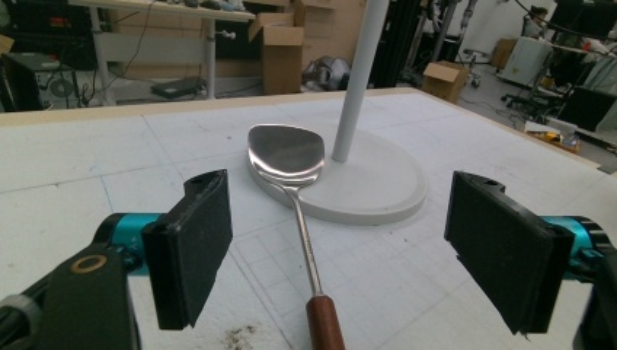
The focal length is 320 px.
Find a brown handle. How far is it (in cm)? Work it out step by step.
Location: (326, 336)
Edges: (309, 326), (338, 321)
Size in the image = √((338 - 309)² + (326 - 321)²) = 29 px
True size ≈ 1.7 cm
Depth = focal length · true size / size in the image = 320 · 1.7 / 29 = 18.8 cm
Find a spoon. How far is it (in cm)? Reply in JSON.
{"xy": [285, 148], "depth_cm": 34.5}
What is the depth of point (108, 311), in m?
0.050
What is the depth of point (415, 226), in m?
0.305
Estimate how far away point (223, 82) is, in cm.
259.9
